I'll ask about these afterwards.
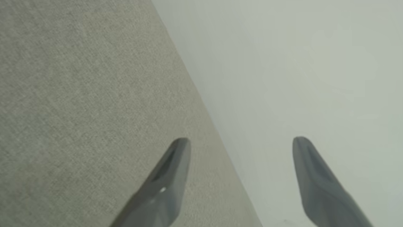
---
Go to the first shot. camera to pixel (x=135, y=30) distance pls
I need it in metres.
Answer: around 0.316 m
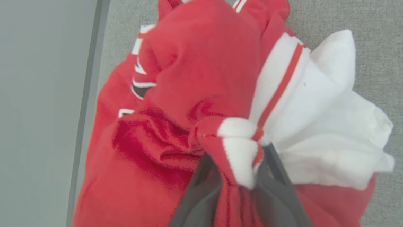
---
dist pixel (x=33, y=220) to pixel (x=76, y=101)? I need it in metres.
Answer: around 0.240 m
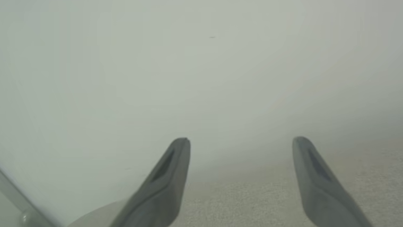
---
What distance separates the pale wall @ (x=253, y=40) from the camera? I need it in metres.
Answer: around 0.456 m
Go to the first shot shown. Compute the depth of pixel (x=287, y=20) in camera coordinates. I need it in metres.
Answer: around 0.548 m
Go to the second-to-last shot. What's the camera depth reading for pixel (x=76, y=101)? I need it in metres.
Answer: around 0.595 m
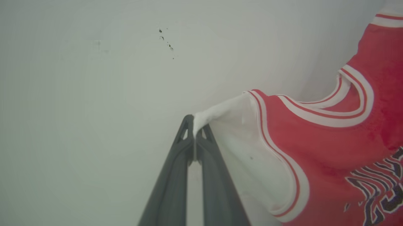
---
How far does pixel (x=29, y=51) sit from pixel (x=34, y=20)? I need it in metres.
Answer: around 0.040 m
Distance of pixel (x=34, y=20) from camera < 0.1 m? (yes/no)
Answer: no
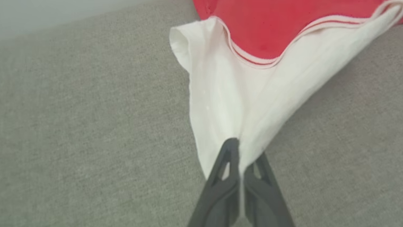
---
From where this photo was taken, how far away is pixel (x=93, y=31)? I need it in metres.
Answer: around 0.295 m
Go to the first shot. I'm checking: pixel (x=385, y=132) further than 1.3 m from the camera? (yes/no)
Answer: no
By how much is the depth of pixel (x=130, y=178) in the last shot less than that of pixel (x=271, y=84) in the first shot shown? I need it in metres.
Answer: 0.455 m
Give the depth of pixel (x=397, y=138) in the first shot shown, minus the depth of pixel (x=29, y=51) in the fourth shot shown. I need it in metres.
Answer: 0.451 m
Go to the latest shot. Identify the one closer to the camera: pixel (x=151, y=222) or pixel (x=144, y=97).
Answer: pixel (x=151, y=222)
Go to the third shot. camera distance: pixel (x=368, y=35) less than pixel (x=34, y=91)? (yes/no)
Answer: yes
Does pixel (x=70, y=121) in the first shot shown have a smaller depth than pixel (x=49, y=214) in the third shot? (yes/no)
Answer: yes
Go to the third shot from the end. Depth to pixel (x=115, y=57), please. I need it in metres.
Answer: around 0.501 m
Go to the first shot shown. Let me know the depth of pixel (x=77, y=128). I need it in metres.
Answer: around 0.204 m
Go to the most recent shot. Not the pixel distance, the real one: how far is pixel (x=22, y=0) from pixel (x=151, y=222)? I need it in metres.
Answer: around 0.460 m
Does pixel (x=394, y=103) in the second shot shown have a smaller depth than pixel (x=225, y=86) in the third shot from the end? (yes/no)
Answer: yes
